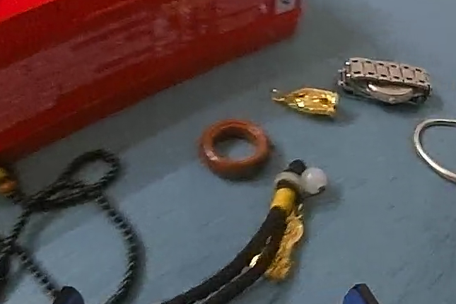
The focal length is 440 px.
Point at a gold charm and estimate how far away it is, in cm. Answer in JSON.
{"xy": [317, 102], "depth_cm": 19.7}
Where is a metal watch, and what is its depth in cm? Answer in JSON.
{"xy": [376, 79], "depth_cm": 20.4}
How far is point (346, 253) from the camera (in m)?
0.153
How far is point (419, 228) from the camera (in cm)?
15.9
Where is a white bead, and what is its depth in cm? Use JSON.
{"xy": [313, 178], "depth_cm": 16.2}
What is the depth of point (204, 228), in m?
0.160
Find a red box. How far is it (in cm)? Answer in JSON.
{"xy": [34, 15], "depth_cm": 14.4}
